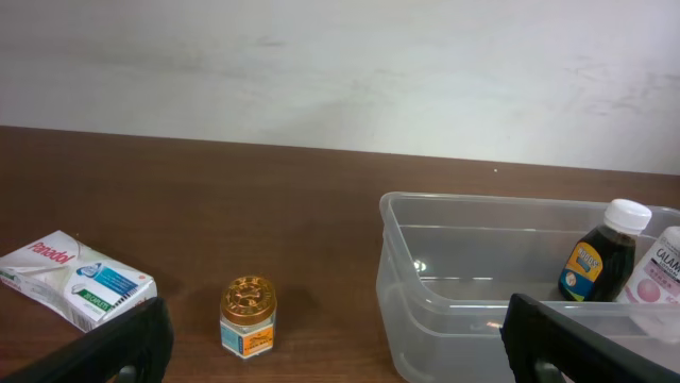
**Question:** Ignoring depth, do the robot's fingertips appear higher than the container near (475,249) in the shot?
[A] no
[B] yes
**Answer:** A

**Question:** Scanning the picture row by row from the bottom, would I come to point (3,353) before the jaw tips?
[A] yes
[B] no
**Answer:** A

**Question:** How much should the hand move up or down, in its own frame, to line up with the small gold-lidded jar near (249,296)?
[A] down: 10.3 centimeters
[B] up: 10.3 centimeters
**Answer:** A

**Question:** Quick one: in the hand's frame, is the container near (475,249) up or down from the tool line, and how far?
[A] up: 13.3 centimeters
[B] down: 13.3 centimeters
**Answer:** B

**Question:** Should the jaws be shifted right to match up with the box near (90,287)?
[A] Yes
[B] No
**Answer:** B

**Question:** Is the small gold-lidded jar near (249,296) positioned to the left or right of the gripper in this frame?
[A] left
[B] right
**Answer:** A

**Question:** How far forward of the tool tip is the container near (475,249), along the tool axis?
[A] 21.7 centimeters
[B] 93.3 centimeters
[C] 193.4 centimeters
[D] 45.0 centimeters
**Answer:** A

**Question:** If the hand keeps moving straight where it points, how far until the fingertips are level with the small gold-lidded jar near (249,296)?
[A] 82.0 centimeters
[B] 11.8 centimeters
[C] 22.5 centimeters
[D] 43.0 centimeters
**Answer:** B

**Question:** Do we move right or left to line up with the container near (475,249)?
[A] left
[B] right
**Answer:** B

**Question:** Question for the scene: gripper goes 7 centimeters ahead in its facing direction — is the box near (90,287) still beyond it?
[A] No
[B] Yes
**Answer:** B

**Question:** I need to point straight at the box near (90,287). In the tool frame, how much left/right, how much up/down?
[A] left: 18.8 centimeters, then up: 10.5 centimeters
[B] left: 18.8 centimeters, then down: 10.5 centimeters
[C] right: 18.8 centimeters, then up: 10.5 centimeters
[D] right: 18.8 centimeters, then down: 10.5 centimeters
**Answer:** B

